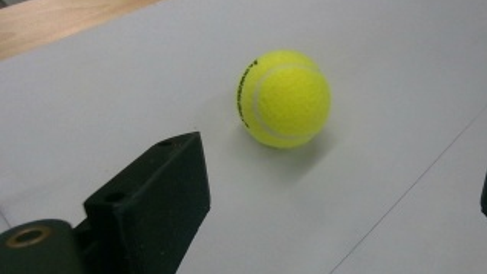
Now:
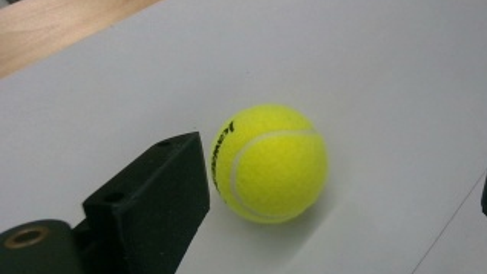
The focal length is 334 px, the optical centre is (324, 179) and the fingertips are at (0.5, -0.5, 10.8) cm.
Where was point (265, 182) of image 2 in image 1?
[281, 101]
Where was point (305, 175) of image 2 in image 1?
[312, 100]
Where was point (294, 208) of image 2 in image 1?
[303, 129]
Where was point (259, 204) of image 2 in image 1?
[275, 120]
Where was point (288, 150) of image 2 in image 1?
[300, 78]
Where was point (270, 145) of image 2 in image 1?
[286, 73]
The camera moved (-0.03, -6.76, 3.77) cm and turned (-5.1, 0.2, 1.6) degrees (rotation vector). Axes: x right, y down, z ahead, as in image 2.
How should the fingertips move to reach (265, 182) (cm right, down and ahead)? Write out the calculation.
Same point in image 1: (281, 101)
Lens distortion: small
Corrected for the turn = (281, 101) rotated by (5.1, -0.2, -1.6) degrees = (276, 70)
Disparity in y = 70 - 182 = -112 px
Pixels from centre = 70 - 179 = -109 px
Depth = (focal length * move down - pixels from centre * move ahead) / disparity = (334 * (-6.76) - (-109) * 3.77) / (-112) = (-2257.84 - (-410.93)) / (-112) = -1846.91 / (-112) = 16.5 cm
Right of the camera = (x - centre x) * depth / focal length = (265 - 324) * 16.5 / 334 = -2.9 cm
Down from the camera = (y - centre y) * depth / focal length = (182 - 179) * 16.5 / 334 = 0.1 cm
From the fingertips = (right, down, depth) - fingertips = (-2.9, 0.1, 16.5) - (0.5, -0.5, 10.8) = (-3.4, 0.6, 5.7) cm
If I closed now, would that point be between the fingertips? no
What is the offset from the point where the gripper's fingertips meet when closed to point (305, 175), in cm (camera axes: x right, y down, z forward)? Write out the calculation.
Same point in image 1: (312, 100)
Lens distortion: small
Corrected for the turn = (312, 100) rotated by (5.1, -0.2, -1.6) degrees = (308, 68)
Disparity in y = 68 - 175 = -107 px
Pixels from centre = 68 - 179 = -111 px
Depth = (focal length * move down - pixels from centre * move ahead) / disparity = (334 * (-6.76) - (-111) * 3.77) / (-107) = (-2257.84 - (-418.47)) / (-107) = -1839.37 / (-107) = 17.2 cm
Right of the camera = (x - centre x) * depth / focal length = (305 - 324) * 17.2 / 334 = -1.0 cm
Down from the camera = (y - centre y) * depth / focal length = (175 - 179) * 17.2 / 334 = -0.2 cm
From the fingertips = (right, down, depth) - fingertips = (-1.0, -0.2, 17.2) - (0.5, -0.5, 10.8) = (-1.5, 0.3, 6.4) cm
If I closed now, would that point be between the fingertips? no
